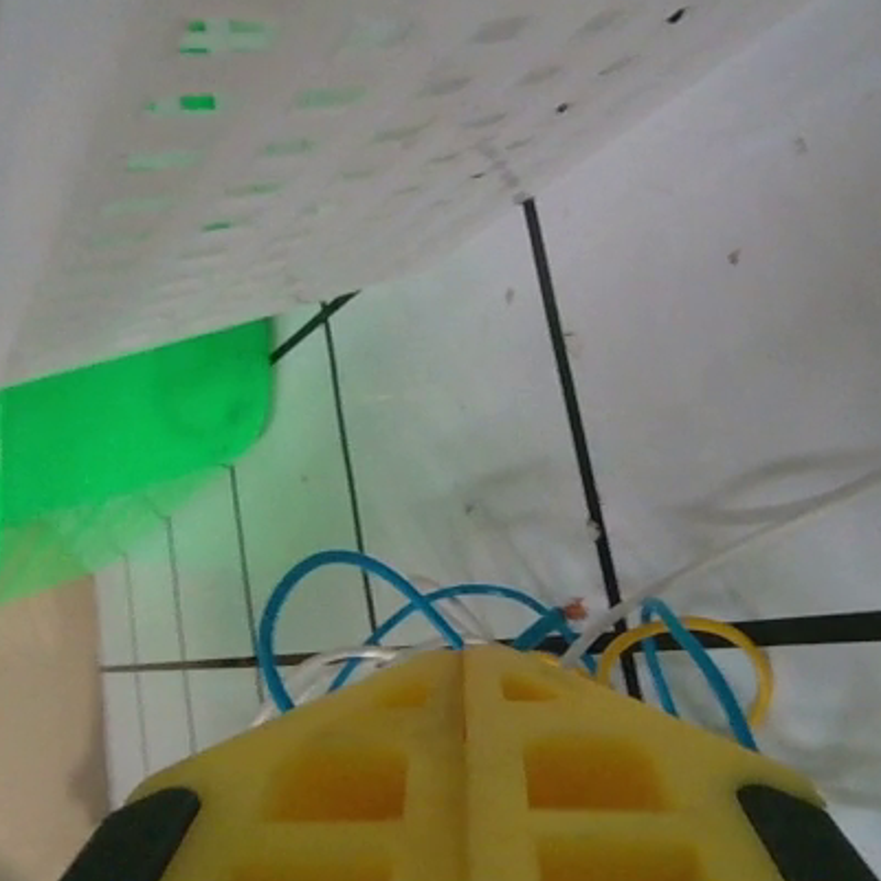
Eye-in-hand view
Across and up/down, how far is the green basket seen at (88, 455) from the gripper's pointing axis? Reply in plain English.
You'd move 4.0 inches left and 2.2 inches down.
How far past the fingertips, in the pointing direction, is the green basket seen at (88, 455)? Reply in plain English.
Approx. 5.5 inches.
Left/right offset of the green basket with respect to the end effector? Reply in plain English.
About 4.0 inches left, I think.
